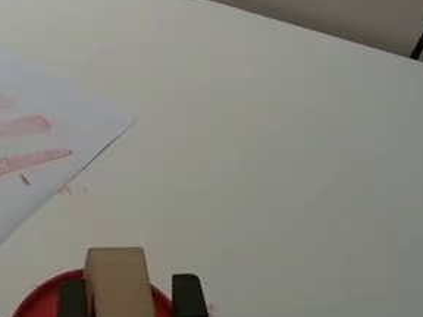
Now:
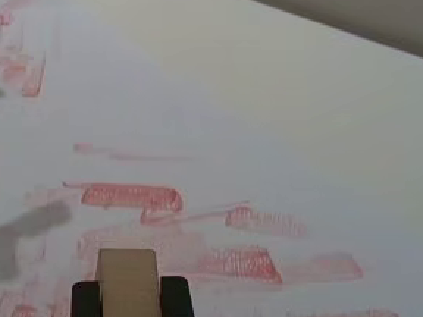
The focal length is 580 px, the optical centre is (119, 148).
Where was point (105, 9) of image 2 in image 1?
out of view
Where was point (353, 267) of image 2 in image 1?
[45, 124]
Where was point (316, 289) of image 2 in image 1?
[12, 142]
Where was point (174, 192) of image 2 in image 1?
out of view
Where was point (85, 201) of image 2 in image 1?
out of view
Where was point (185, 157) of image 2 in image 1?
out of view
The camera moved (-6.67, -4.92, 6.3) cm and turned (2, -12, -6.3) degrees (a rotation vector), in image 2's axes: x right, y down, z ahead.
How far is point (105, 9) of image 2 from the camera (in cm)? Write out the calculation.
In image 1: out of view, so can't triangulate
Depth: about 34.5 cm
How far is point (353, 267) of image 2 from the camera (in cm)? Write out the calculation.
In image 1: (45, 124)
Lens distortion: small
Without the rotation = (45, 124) rotated by (-2, 12, 6.3) degrees = (169, 143)
Parallax in x = 169 - 353 = -184 px
Pixels from centre = 169 - 119 = 50 px
Depth = (focal length * move right - pixels from centre * move ahead) / parallax = (580 * (-6.67) - 50 * 6.3) / (-184) = (-3868.6 - 315) / (-184) = -4183.6 / (-184) = 22.7 cm
